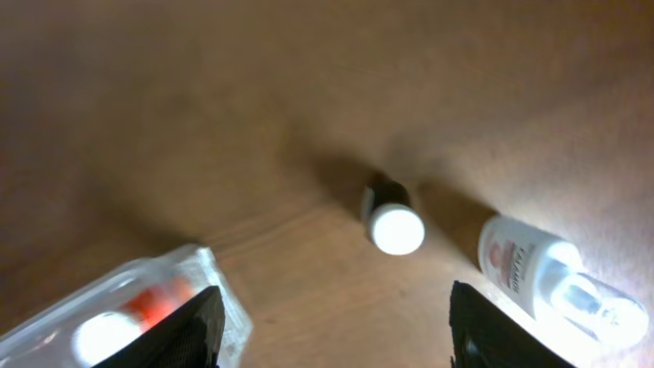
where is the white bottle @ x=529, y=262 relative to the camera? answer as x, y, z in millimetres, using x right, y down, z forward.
142, 55, 226
